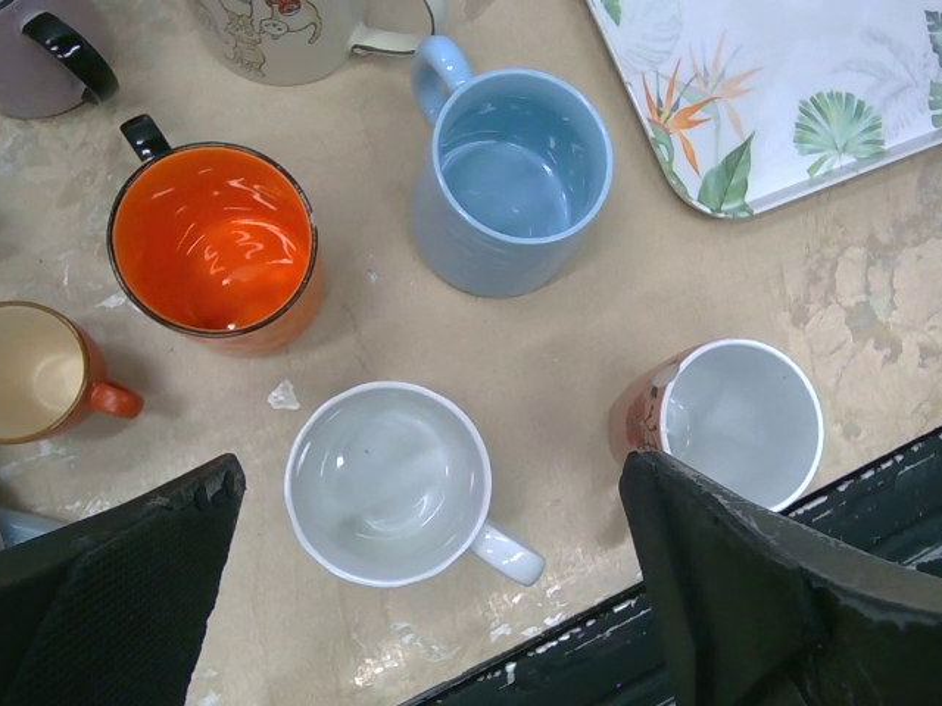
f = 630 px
If a tool sweeps the blue mug at (514,180) rightward in the camera image, does the blue mug at (514,180) get closer to the salmon mug at (21,383)? no
If someone wants the gripper to back off from the salmon mug at (21,383), which way, left or right, should they move it in the camera's view? right
Scanning this photo from bottom to top, which do you reach first, the salmon mug at (21,383) or the blue mug at (514,180)? the salmon mug
